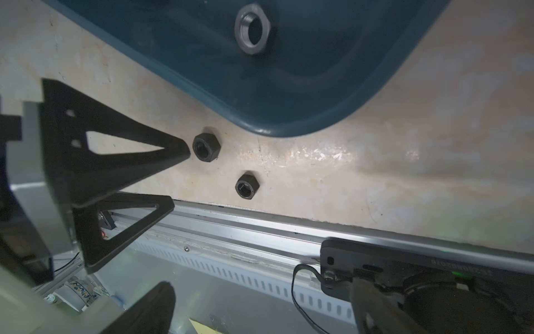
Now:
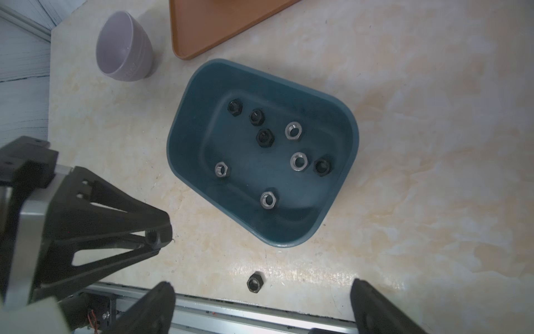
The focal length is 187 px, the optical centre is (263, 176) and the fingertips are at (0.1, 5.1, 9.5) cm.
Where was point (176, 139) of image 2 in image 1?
out of view
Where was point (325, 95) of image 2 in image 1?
out of view
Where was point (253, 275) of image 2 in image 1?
[242, 177]
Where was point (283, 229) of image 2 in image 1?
[287, 97]
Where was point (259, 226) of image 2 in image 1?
[241, 99]
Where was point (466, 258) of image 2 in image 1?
out of view
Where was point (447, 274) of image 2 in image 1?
out of view
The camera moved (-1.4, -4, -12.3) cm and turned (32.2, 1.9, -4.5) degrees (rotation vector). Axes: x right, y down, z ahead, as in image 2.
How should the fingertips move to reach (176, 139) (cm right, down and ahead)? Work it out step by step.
In image 1: out of view, so can't triangulate
Depth by eye: about 28.8 cm
Right of the camera: about -13.5 cm
Down from the camera: about -5.4 cm
From the fingertips = (right, down, depth) - fingertips = (-13.5, -5.4, 28.8) - (0.1, 5.1, 9.5) = (-13.6, -10.5, 19.3) cm
Would closing now pinch that exact spot? no
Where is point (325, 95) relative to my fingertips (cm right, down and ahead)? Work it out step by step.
In image 1: out of view, so can't triangulate
Depth by eye: about 19.3 cm
Right of the camera: about 6.4 cm
Down from the camera: about -7.9 cm
From the fingertips = (right, down, depth) - fingertips = (6.4, -7.9, 19.3) - (0.1, 5.1, 9.5) = (6.3, -13.0, 9.8) cm
Would closing now pinch that exact spot? no
